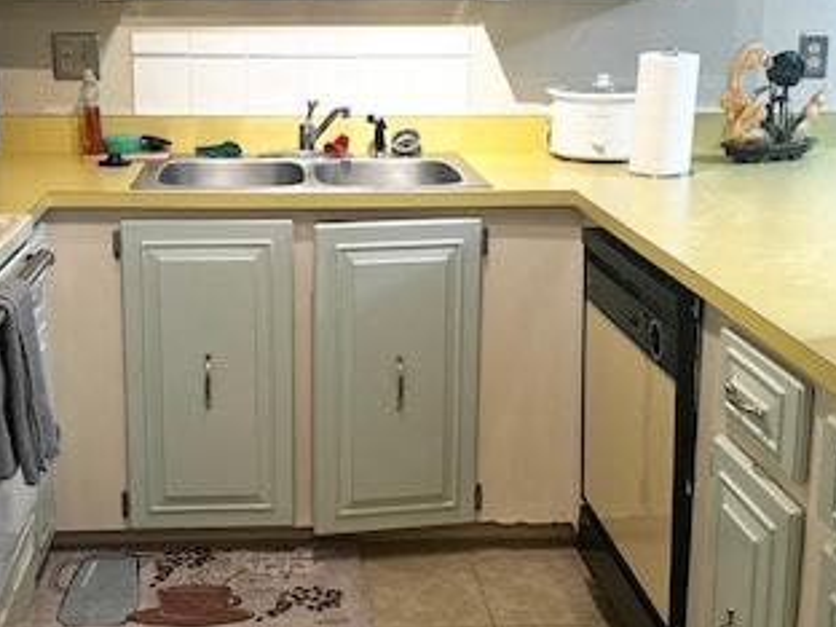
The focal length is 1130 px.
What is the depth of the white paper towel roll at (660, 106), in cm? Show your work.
Endpoints: (669, 50), (659, 178)
Actual span: about 30.6 cm
Apparent span = sqrt((669 - 659)^2 + (178 - 50)^2) = 128 px
Depth = focal length * actual span / apparent span = 1130 * 30.6 / 128 = 270.1 cm
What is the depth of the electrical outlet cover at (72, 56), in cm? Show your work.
Endpoints: (50, 56), (101, 56)
Actual span: about 13.9 cm
Apparent span = 101 - 50 = 51 px
Depth = focal length * actual span / apparent span = 1130 * 13.9 / 51 = 308.0 cm
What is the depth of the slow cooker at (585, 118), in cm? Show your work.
Endpoints: (598, 73), (598, 162)
Actual span: about 22.8 cm
Apparent span = 162 - 73 = 89 px
Depth = focal length * actual span / apparent span = 1130 * 22.8 / 89 = 289.5 cm
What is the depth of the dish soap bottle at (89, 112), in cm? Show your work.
Endpoints: (86, 70), (93, 157)
Actual span: about 23.7 cm
Apparent span = sqrt((93 - 86)^2 + (157 - 70)^2) = 87 px
Depth = focal length * actual span / apparent span = 1130 * 23.7 / 87 = 307.8 cm
